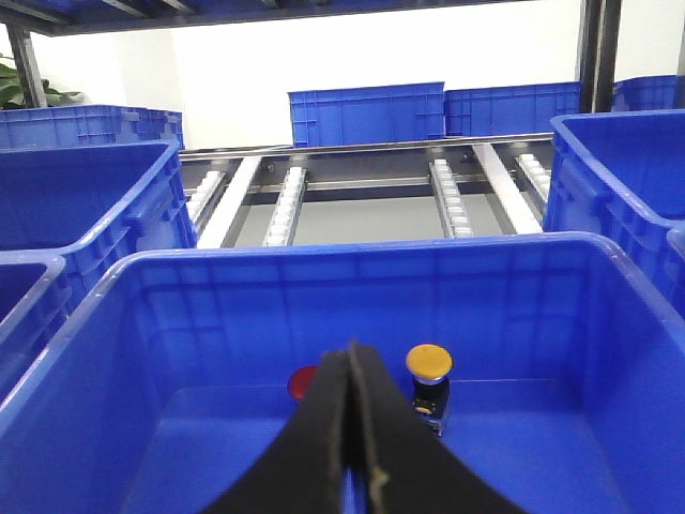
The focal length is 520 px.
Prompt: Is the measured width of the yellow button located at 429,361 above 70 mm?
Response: No.

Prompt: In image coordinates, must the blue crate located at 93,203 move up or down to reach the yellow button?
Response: Down.

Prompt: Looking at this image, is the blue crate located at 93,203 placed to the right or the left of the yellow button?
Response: Left.

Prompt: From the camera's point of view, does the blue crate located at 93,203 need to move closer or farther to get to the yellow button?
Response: Closer.

